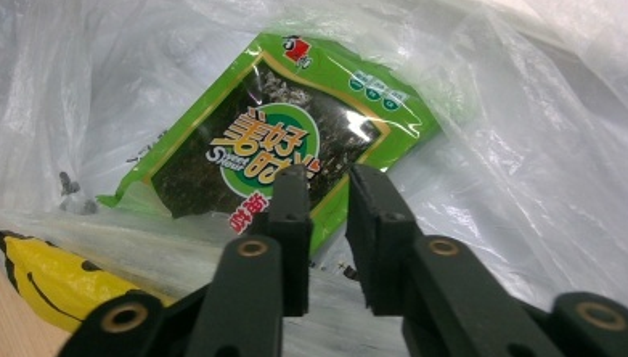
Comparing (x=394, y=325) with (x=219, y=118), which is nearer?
(x=394, y=325)

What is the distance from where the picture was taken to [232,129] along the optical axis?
0.177 meters

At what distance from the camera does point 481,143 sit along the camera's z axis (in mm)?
157

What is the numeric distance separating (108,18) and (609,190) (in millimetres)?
326

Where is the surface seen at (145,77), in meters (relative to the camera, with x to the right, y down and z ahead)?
(-0.117, -0.070, 0.239)

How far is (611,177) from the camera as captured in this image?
14.1 centimetres

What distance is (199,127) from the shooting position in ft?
0.597

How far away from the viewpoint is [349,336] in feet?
0.432

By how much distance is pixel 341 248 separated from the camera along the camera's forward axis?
0.143 meters

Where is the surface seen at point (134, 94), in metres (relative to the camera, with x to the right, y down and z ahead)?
(-0.124, -0.058, 0.238)

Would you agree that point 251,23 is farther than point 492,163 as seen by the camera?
Yes

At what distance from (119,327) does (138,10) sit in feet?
0.881

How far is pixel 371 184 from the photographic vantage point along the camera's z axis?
3.52 inches

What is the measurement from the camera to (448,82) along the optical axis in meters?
0.172

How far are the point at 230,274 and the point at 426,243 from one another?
0.039 metres

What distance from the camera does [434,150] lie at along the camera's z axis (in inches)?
6.34

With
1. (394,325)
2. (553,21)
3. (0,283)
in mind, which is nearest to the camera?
(394,325)

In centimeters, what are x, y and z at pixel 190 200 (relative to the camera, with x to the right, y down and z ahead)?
(-6.0, 1.1, 16.8)

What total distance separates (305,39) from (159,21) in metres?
0.132

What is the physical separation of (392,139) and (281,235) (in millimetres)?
88

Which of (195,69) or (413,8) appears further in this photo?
(195,69)

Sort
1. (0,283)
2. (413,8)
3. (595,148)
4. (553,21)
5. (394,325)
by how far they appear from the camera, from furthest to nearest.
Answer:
1. (0,283)
2. (413,8)
3. (553,21)
4. (595,148)
5. (394,325)

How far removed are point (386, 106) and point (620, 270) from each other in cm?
10.7
